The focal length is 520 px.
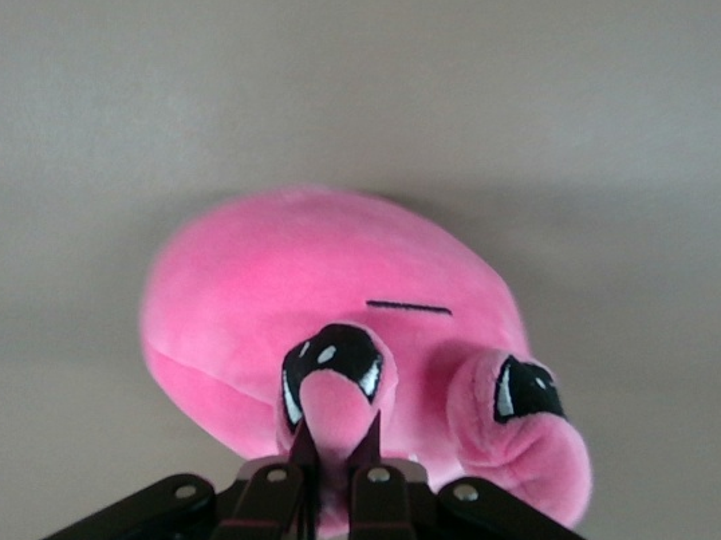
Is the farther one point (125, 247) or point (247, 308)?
point (125, 247)

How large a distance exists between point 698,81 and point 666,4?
0.054 m

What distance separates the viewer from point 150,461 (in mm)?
355

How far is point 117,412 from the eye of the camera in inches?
13.63

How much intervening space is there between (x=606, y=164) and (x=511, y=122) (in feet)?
0.235

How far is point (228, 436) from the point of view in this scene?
0.801 ft

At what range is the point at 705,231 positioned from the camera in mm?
353

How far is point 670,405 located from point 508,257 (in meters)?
0.173

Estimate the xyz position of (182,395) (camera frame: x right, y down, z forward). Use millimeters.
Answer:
(-89, 63, 263)

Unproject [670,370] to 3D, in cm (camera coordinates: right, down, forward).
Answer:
(22.7, 7.3, 37.3)

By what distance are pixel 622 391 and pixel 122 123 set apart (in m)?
0.382

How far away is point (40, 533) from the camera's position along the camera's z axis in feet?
1.180

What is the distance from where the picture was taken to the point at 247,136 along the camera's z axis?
12.48 inches

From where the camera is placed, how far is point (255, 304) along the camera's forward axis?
24.5 cm

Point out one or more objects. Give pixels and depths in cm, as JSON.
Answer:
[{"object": "pink toy", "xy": [315, 282], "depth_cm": 23.8}]

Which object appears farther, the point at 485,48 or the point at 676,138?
the point at 676,138

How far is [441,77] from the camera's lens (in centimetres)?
31.9

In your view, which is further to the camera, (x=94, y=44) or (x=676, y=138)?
(x=676, y=138)
